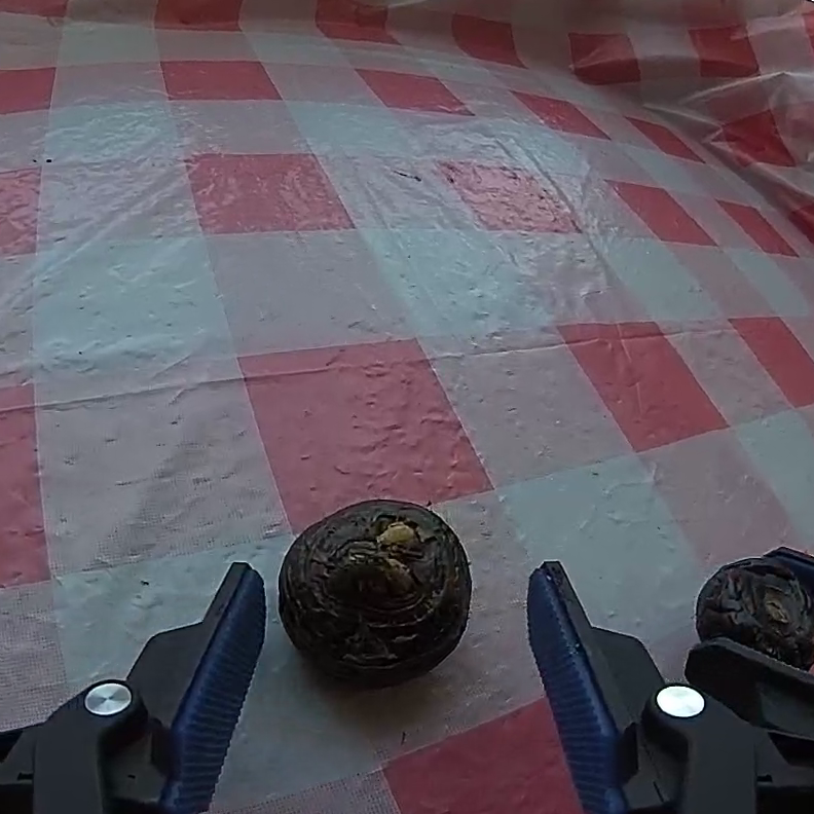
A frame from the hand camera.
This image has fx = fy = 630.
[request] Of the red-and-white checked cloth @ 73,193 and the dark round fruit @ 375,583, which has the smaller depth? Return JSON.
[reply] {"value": "dark round fruit"}
